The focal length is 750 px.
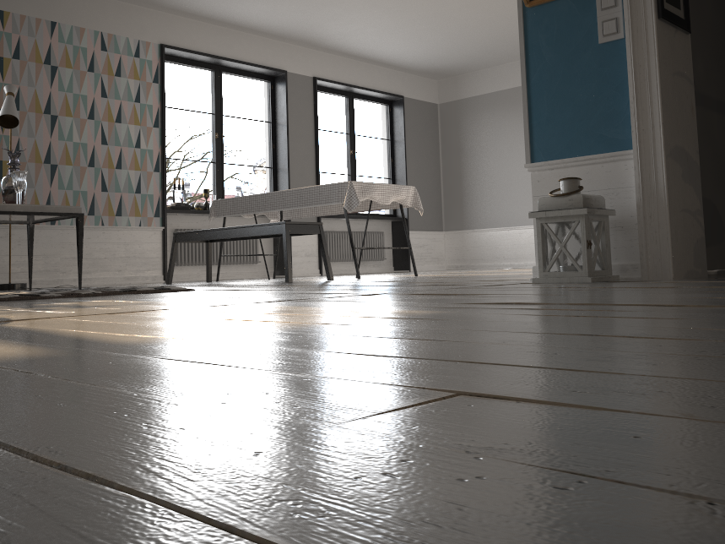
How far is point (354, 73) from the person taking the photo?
33.7 ft

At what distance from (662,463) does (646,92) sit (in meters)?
3.27

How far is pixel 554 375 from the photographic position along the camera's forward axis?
0.70m

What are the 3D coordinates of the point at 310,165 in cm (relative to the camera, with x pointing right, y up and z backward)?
(-68, 138, -966)

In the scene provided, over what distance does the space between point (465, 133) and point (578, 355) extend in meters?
10.8

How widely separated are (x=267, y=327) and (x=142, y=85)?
23.6ft

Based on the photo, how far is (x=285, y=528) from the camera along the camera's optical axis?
0.32m

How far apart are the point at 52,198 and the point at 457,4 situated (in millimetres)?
4778

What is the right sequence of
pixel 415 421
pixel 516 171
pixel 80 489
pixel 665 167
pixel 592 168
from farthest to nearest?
pixel 516 171, pixel 592 168, pixel 665 167, pixel 415 421, pixel 80 489

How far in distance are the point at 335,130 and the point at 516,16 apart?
45.5m

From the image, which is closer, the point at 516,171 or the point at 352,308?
the point at 352,308

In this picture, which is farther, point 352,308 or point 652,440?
point 352,308

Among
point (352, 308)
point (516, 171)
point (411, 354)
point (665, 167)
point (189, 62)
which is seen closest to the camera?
point (411, 354)

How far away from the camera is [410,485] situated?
0.37m

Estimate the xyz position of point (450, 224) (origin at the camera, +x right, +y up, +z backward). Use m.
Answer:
(1.36, 0.74, -11.60)

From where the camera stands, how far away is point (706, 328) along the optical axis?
1.10 m

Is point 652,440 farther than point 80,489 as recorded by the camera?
Yes

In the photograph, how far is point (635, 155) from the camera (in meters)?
3.36

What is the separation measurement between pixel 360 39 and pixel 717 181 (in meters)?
5.46

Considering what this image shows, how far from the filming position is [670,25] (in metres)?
3.41

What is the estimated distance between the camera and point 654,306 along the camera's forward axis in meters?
1.62

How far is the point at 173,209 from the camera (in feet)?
26.9

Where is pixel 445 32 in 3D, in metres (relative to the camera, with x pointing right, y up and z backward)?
(1.04, 3.01, -9.18)
